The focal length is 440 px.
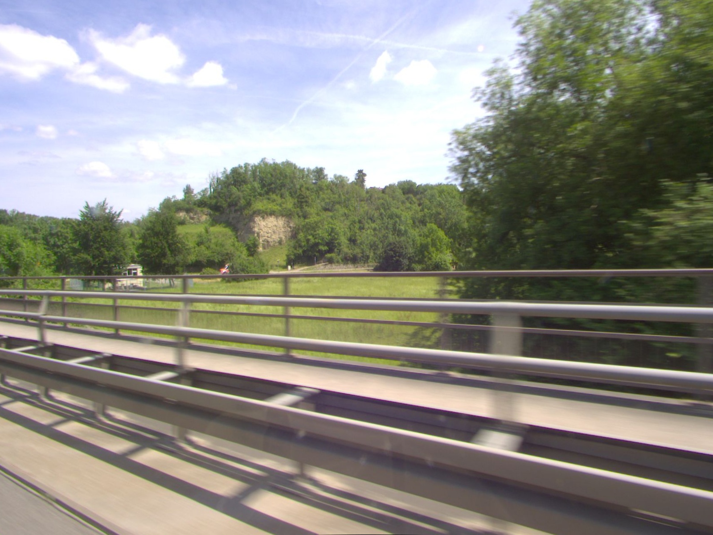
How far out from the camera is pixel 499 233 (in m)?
13.8

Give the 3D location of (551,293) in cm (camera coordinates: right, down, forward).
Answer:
(450, 58, 1000)

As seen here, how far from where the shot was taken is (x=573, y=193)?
10.2 metres

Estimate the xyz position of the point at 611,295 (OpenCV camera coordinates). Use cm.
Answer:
(522, 55, 884)

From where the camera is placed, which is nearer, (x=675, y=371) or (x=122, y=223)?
(x=675, y=371)

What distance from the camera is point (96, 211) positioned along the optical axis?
65.6 metres

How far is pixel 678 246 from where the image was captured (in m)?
7.96

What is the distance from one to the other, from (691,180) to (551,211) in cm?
381

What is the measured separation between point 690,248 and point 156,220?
7800cm

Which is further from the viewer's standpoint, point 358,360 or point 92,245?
point 92,245

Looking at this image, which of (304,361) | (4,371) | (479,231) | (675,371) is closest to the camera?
(4,371)

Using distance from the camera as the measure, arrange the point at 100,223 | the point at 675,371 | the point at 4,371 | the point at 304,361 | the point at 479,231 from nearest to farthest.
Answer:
the point at 4,371 → the point at 675,371 → the point at 479,231 → the point at 304,361 → the point at 100,223

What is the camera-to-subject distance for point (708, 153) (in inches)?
327

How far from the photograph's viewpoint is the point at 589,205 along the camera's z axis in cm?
1145

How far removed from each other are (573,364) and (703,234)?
3.74m

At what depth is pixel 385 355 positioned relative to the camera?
25.2 m

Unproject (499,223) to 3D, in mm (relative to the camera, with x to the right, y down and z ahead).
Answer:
(5070, -1505, 15386)

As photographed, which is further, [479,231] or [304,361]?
[304,361]

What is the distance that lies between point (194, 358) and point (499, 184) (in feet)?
38.9

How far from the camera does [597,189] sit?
33.2 ft

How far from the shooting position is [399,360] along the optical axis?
24.7 metres

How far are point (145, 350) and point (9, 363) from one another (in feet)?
8.93

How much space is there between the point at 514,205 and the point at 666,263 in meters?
7.02
